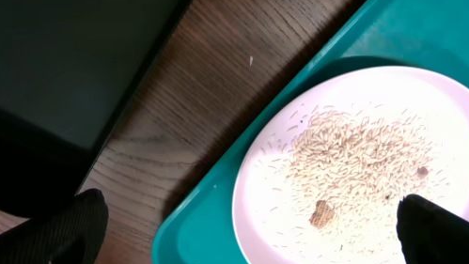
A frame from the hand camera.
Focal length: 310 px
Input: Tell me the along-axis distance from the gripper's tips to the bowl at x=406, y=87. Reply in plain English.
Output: Looks like 10.6 centimeters.
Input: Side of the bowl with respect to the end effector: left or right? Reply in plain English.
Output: Right, judging by the image.
